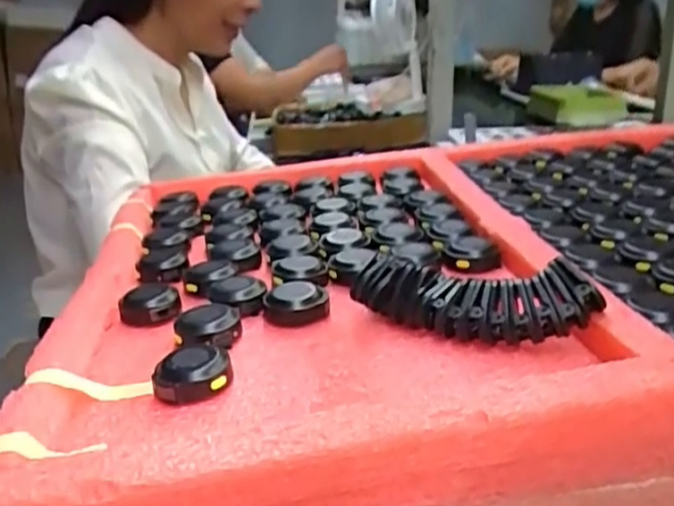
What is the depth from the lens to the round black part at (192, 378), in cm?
27.3
